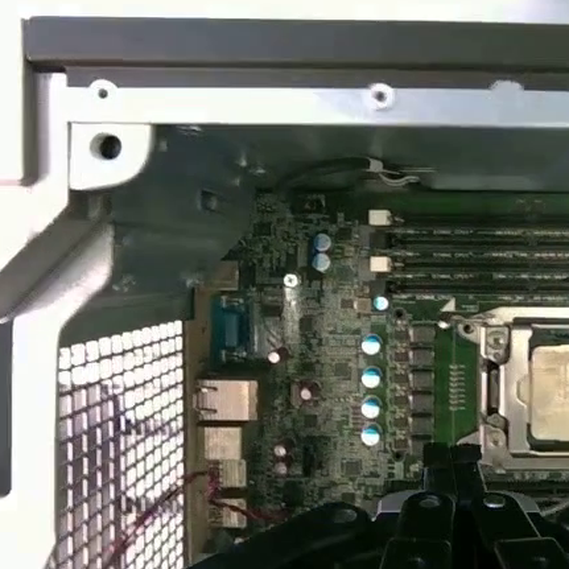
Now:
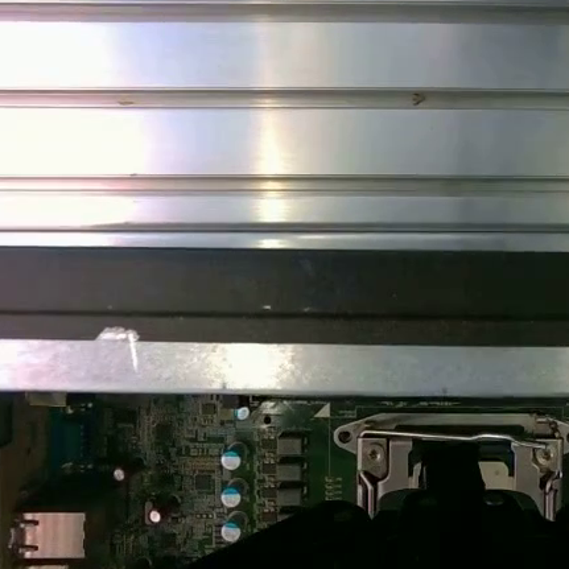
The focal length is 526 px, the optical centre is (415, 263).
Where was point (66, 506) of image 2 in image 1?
[238, 377]
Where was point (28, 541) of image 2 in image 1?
[208, 405]
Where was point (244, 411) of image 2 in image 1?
[383, 301]
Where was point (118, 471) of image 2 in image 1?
[273, 355]
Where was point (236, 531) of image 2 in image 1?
[375, 409]
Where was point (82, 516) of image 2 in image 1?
[255, 383]
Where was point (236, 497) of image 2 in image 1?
[376, 378]
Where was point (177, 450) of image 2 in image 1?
[318, 341]
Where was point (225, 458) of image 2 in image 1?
[364, 344]
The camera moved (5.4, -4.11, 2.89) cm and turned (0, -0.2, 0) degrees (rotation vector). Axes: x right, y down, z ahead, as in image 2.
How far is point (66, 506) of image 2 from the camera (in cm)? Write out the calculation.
In image 1: (238, 377)
Lens distortion: small
Without the rotation = (238, 377) rotated by (0, 0.2, 0) degrees = (240, 377)
Disparity in x = 240 - 66 = 174 px
Pixels from centre = 240 - 415 = -175 px
Depth = (focal length · move right - pixels from centre · move ahead) / disparity = (526 · 5.4 - (-175) · 2.89) / 174 = (2840.4 - (-505.75)) / 174 = 3346.15 / 174 = 19.2 cm
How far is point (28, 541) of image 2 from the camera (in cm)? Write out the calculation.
In image 1: (208, 405)
Lens distortion: small
Without the rotation = (208, 405) rotated by (0, 0.2, 0) degrees = (210, 405)
Disparity in x = 210 - 28 = 182 px
Pixels from centre = 210 - 415 = -205 px
Depth = (focal length · move right - pixels from centre · move ahead) / disparity = (526 · 5.4 - (-205) · 2.89) / 182 = (2840.4 - (-592.45)) / 182 = 3432.85 / 182 = 18.9 cm
